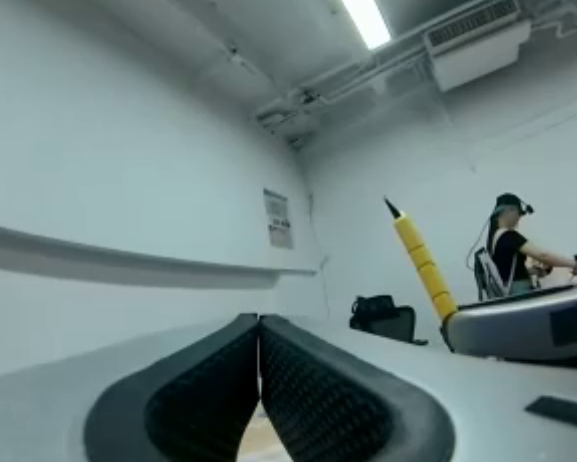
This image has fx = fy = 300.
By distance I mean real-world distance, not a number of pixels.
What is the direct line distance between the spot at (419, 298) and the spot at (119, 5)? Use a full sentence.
The estimated distance from the spot at (119, 5) to the spot at (419, 298) is 11 feet.
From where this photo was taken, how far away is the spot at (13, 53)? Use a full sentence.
The spot at (13, 53) sits 3 feet from the camera.
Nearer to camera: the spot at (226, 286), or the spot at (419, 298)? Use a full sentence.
In the comparison between the spot at (226, 286) and the spot at (419, 298), the closer to the camera is the spot at (226, 286).
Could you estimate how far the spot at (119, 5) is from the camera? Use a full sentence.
The distance between the camera and the spot at (119, 5) comes out to 5 feet.
